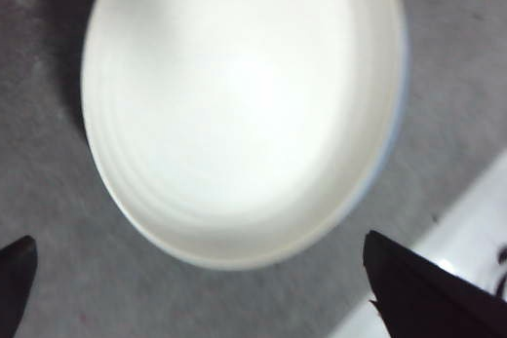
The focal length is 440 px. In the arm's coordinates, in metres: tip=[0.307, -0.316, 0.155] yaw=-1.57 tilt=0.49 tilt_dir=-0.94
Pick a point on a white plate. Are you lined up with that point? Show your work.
White plate: pixel (244, 65)
Going straight down, the gripper lands at: (120, 185)
Gap right in the image ≈ 0.076 m
Gap up in the image ≈ 0.063 m
Image right, in the arm's axes = (cos(yaw), sin(yaw)) = (cos(-1.57), sin(-1.57)) = (0.001, -1.000)
Image up, in the arm's axes = (-sin(yaw), cos(yaw)) = (1.000, 0.001)
Move = gap right · image right + gap up · image up = 0.076 · (0.001, -1.000) + 0.063 · (1.000, 0.001) = (0.063, -0.076) m
Goal = tip + move = (0.307, -0.316) + (0.063, -0.076) = (0.370, -0.392) m
Distance to move = √(0.063² + (-0.076)²) = 0.099 m
Lined up (within 0.02 m)? 0.099 ≥ 0.02, so no
